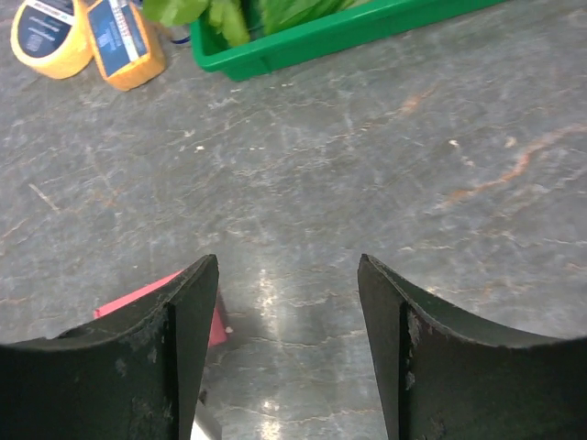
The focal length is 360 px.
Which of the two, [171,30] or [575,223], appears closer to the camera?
[575,223]

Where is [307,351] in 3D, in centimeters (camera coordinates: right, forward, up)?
(1.5, 34.7, -12.7)

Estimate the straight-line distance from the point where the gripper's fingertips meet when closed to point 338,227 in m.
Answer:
0.210

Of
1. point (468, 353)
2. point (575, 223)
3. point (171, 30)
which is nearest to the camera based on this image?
point (468, 353)

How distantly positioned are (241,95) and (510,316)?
0.344 metres

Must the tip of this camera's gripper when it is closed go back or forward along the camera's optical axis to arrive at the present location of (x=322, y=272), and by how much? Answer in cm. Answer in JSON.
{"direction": "forward", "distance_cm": 20.3}

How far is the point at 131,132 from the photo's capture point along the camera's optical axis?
0.438m

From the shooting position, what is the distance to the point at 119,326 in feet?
0.264

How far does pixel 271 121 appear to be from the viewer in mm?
388

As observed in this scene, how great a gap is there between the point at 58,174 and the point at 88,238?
102 mm

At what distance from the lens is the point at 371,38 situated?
361 mm

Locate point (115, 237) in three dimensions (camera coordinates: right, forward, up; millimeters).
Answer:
(-210, 425, -21)

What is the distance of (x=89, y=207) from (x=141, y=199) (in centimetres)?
7.7

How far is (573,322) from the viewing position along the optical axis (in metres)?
0.291

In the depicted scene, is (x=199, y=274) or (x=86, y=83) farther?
(x=86, y=83)

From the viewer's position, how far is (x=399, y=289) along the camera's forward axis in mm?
105

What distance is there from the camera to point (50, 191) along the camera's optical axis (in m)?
0.462

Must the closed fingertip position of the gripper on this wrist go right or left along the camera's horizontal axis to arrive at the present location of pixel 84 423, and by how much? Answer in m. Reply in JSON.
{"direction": "left", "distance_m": 0.033}

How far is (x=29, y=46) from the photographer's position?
17.71 inches

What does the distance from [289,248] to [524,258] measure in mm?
211

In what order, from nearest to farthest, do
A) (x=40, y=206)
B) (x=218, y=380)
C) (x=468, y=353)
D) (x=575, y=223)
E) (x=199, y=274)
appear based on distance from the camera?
(x=468, y=353)
(x=199, y=274)
(x=575, y=223)
(x=218, y=380)
(x=40, y=206)

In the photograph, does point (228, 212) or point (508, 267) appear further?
point (228, 212)

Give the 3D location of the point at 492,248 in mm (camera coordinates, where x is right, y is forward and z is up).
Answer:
(177, 314, -25)

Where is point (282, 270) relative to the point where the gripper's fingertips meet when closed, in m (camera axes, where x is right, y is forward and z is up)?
(-0.008, 0.214, -0.033)

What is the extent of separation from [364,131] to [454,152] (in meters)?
0.087

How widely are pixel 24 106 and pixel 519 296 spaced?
640mm

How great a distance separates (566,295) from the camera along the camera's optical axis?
295 mm
